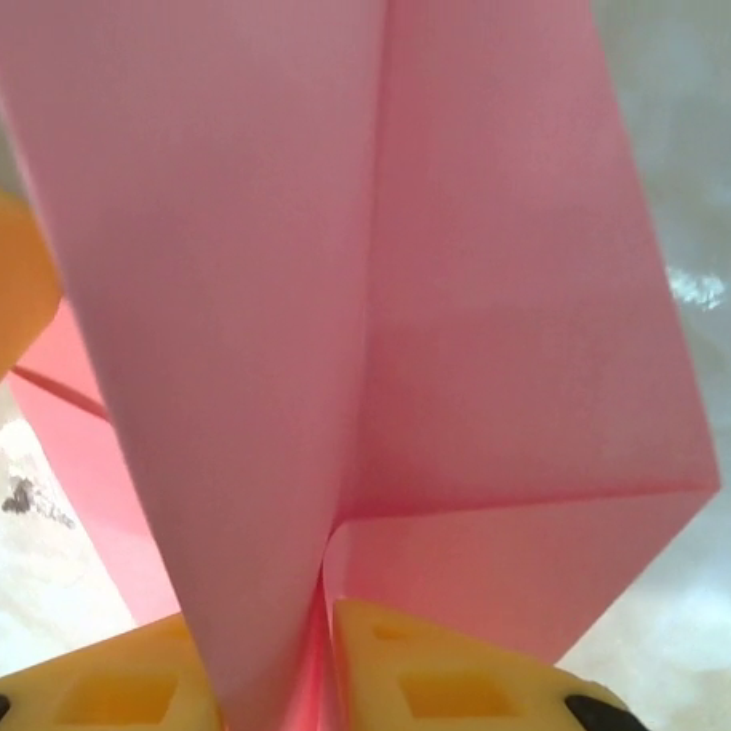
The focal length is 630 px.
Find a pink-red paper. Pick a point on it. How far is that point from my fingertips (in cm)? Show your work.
Where the fingertips would meet: pixel (289, 628), depth ≈ 9.3 cm
Pink-red paper: pixel (439, 339), depth ≈ 9.3 cm
Forward = object depth - fingertip depth = 9.3 - 9.3 = 0.0 cm
Right of the fingertips ≈ 2.2 cm
Down from the fingertips ≈ -4.3 cm
Straight-line distance = √(forward² + right² + down²) = √(0.0² + 2.2² + (-4.3)²) = 4.8 cm
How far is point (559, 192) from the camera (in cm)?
8.3
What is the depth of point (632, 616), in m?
0.103
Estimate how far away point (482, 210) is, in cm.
8.5
